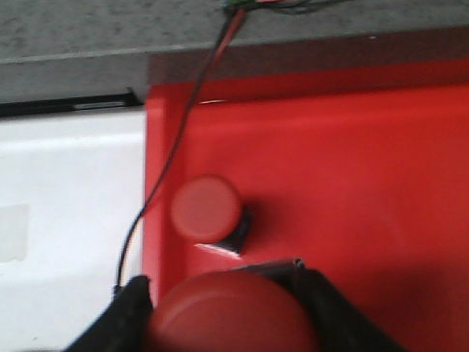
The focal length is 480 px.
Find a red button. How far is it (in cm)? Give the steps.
Position in the image: (206, 207)
Edges: (182, 234), (231, 184)
Apparent size = sqrt((231 - 182)**2 + (234 - 184)**2) = 70 px
Physical size ~ 3.8 cm
Depth = focal length * physical size / apparent size = 480 * 3.8 / 70 = 26.1 cm
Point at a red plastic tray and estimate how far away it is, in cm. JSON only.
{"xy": [389, 181], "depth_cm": 32.4}
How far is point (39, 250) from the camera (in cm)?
34.3
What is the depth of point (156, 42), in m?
0.270
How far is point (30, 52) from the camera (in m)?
0.277
